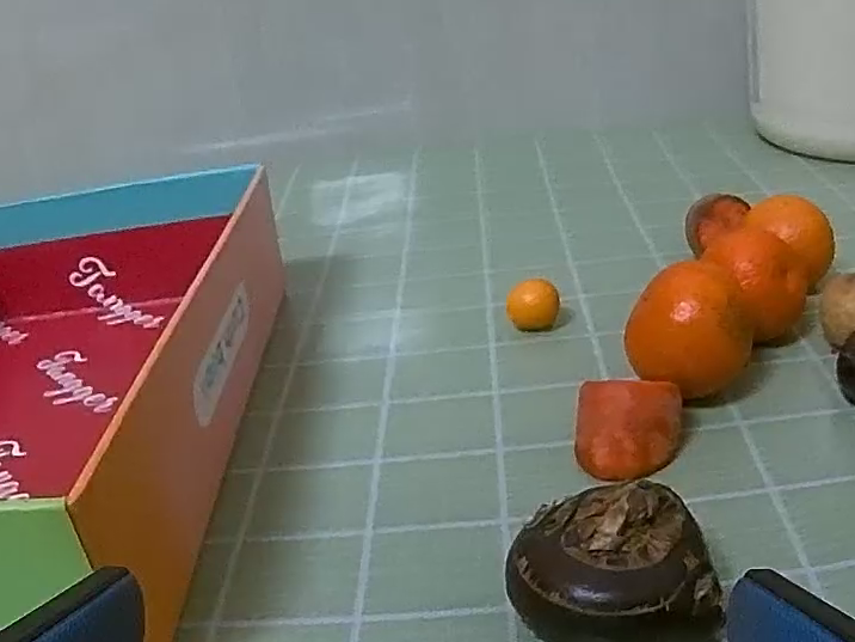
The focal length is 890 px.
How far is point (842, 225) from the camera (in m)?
0.39
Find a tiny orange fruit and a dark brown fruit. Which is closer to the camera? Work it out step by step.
Tiny orange fruit: pixel (688, 330), depth ~ 25.7 cm
Dark brown fruit: pixel (608, 573), depth ~ 18.0 cm
Compare the depths: 18.0 < 25.7
Closer: dark brown fruit
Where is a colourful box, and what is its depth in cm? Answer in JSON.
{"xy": [18, 405], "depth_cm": 32.5}
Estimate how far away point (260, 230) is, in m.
0.35
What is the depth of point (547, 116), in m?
0.59
